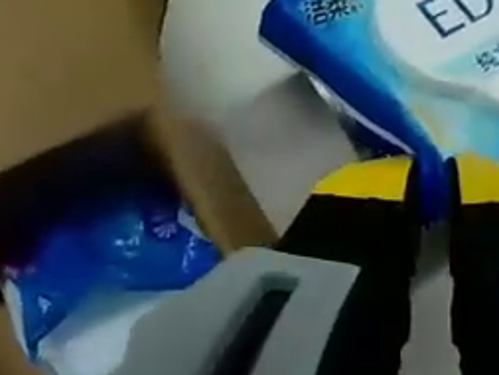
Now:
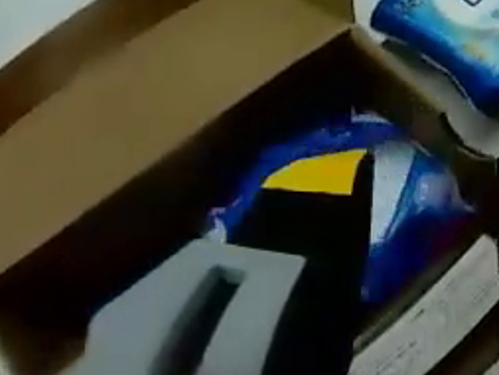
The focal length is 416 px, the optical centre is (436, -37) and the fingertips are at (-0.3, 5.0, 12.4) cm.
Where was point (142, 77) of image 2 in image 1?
out of view
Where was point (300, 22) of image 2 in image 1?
[114, 36]
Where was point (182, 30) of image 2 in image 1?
out of view
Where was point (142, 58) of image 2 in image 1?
out of view
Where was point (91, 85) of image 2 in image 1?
out of view
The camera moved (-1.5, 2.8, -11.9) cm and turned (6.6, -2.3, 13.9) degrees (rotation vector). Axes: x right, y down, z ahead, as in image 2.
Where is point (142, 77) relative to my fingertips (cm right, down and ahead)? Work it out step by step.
In image 1: out of view, so can't triangulate
Depth by eye ≈ 19.5 cm
Right of the camera ≈ -17.4 cm
Down from the camera ≈ 6.8 cm
From the fingertips = (right, down, depth) - fingertips = (-17.4, 6.8, 19.5) - (-0.3, 5.0, 12.4) = (-17.1, 1.8, 7.1) cm
Between the fingers? no
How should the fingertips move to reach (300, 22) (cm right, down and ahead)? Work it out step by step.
In image 1: (114, 36)
Lens distortion: too large to triangulate
Depth by eye ≈ 21.1 cm
Right of the camera ≈ -7.2 cm
Down from the camera ≈ 3.1 cm
From the fingertips = (right, down, depth) - fingertips = (-7.2, 3.1, 21.1) - (-0.3, 5.0, 12.4) = (-6.9, -1.9, 8.7) cm
Between the fingers? no
